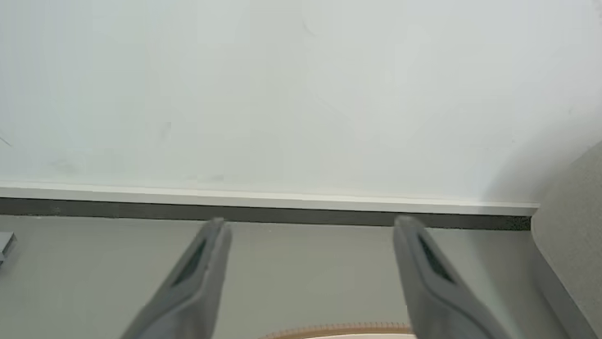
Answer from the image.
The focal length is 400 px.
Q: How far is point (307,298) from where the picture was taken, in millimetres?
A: Around 648 mm.
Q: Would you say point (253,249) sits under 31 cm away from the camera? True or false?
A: false
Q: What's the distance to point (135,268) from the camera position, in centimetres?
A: Around 65.5 cm.
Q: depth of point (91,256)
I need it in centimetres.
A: Roughly 66.6 cm.
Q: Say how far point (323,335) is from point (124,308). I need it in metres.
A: approx 0.336 m
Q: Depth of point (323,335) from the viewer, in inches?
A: Somewhere near 17.1 in.
